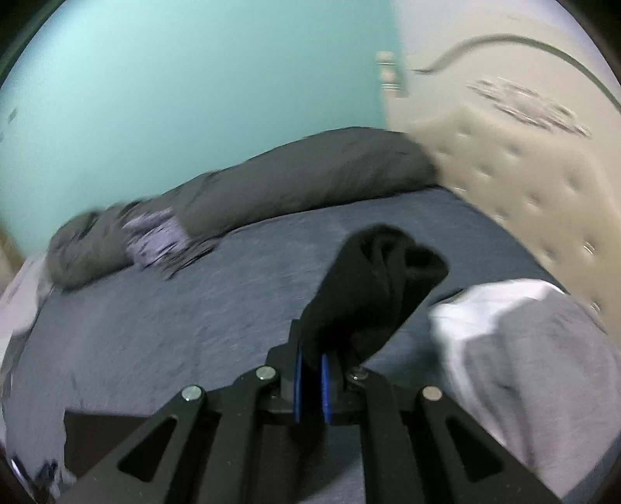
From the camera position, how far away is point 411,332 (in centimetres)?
41.3

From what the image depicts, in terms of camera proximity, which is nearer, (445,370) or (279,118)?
(445,370)

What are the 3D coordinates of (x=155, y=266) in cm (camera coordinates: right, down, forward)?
(-53.8, 0.4, 69.3)

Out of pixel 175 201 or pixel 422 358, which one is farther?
pixel 175 201

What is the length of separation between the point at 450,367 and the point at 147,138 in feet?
4.213

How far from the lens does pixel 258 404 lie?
0.068 m

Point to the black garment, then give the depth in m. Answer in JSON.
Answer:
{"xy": [373, 287], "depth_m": 0.090}

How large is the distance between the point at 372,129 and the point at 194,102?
2.507 feet

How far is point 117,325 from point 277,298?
497 millimetres

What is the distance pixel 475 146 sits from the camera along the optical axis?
525 mm

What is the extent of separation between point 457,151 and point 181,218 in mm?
964

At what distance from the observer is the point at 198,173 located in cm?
93.4

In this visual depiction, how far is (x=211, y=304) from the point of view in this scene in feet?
1.789

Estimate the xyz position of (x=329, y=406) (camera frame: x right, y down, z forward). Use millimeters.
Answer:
(6, 46, 69)

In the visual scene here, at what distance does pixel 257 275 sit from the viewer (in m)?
0.603

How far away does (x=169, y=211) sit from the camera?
0.729 metres

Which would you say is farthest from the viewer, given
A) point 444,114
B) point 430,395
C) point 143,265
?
point 143,265

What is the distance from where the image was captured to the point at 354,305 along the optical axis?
91mm

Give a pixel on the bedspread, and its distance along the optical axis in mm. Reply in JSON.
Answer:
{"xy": [175, 318], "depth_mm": 522}

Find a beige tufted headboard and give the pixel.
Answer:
(524, 186)
